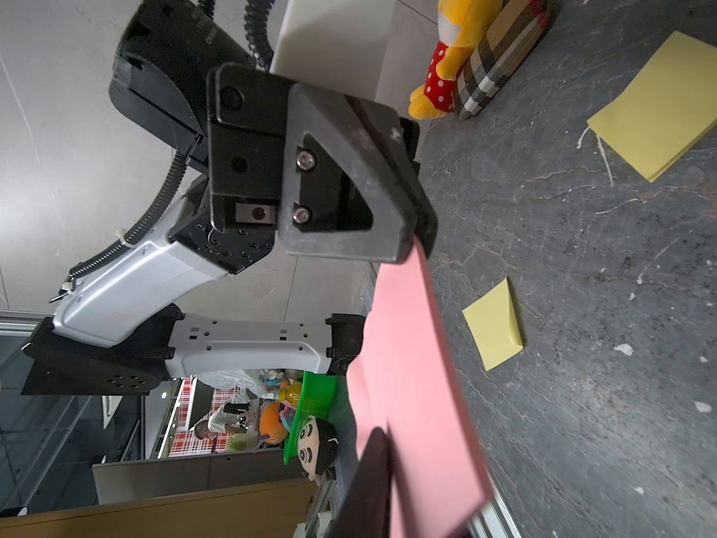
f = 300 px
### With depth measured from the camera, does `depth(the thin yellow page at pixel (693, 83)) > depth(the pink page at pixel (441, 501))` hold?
yes

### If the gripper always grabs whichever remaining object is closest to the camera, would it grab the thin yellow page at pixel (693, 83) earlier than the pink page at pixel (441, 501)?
no

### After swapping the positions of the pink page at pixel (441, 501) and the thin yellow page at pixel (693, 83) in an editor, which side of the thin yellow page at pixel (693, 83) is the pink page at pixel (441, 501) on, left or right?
right

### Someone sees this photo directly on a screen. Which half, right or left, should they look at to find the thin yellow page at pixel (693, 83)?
right

